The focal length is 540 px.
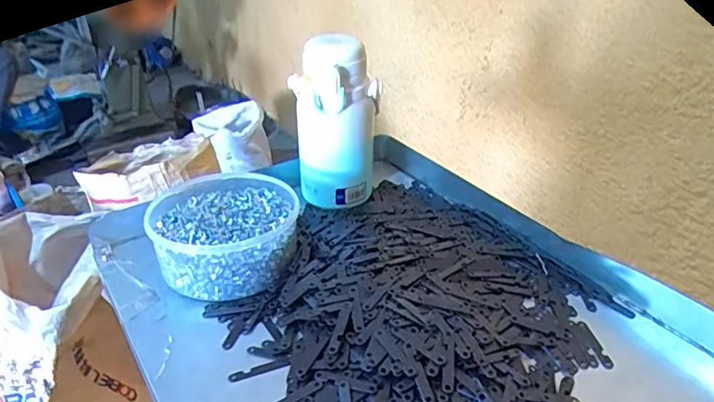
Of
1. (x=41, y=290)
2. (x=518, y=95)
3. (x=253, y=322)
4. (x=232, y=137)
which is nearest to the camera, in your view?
(x=253, y=322)

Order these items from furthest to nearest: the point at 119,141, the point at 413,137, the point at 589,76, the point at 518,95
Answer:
the point at 119,141 > the point at 413,137 > the point at 518,95 > the point at 589,76

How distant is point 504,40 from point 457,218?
1.038 m

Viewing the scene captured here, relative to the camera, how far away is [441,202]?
2.193ft

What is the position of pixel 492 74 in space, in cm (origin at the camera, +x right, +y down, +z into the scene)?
(38.9, -36.4, 155.0)

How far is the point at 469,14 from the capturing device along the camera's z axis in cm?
159.6

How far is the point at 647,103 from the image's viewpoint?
47.84 inches

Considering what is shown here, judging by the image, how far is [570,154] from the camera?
1394mm

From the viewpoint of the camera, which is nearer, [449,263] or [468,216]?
[449,263]

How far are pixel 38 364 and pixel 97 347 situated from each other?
254 millimetres

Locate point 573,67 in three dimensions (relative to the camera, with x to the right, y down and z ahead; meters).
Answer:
(0.542, -0.334, 1.344)

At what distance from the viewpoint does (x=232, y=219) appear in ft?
1.807

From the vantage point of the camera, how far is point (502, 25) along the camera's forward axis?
1.497 meters

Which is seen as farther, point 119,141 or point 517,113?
point 119,141

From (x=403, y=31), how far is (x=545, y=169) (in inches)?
27.85

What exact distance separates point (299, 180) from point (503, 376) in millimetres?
369

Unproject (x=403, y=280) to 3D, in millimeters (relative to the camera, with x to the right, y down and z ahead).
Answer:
(43, 75, 503)

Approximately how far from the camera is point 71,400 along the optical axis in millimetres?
1229

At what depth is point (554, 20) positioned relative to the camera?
133.9 cm

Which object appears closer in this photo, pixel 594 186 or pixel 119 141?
pixel 594 186

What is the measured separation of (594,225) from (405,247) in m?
1.034

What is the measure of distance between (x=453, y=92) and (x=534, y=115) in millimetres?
378

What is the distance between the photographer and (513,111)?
1519mm
